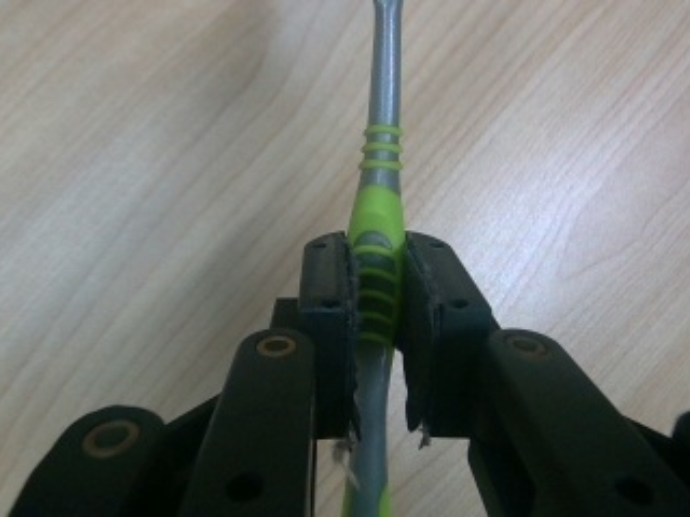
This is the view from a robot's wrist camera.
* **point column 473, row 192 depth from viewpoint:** 7 inches
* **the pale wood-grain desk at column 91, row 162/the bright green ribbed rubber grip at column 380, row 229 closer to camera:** the bright green ribbed rubber grip
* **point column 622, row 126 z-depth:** 7 inches
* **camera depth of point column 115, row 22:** 6 inches
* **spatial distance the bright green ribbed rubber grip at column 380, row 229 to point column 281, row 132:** 3 inches
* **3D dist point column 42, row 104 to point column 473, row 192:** 6 inches
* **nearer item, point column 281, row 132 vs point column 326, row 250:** point column 326, row 250
